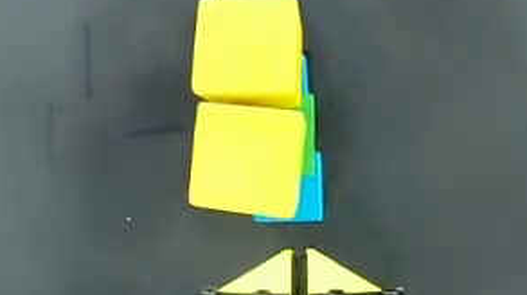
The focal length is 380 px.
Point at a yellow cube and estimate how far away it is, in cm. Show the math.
Position in the image: (247, 148)
Opposite edges: (193, 155), (301, 165)
Size in pixels = √((301 − 193)² + (165 − 155)²) = 108 px
True size ≈ 3.1 cm
Distance from the camera = focal length × true size ÷ size in pixels = 380 × 3.1 ÷ 108 = 10.9 cm
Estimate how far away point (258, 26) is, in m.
0.11
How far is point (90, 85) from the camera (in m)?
0.20
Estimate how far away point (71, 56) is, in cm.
20.7
